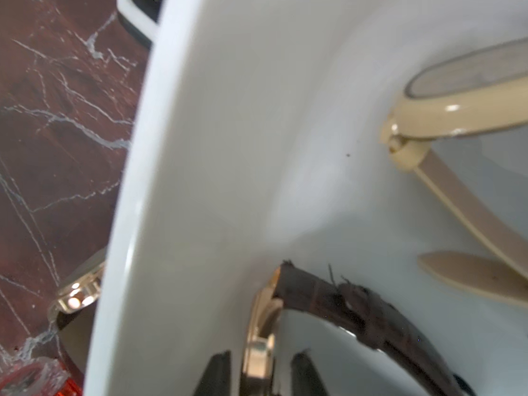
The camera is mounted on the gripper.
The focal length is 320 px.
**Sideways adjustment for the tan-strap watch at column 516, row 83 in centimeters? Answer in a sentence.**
To be in line with the tan-strap watch at column 516, row 83, the fingertips should slide 4.2 cm right.

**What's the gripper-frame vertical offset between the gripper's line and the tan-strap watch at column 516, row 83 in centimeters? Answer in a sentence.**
Looking through the wrist camera, the vertical separation between the gripper's forward line and the tan-strap watch at column 516, row 83 is 7.9 cm up.

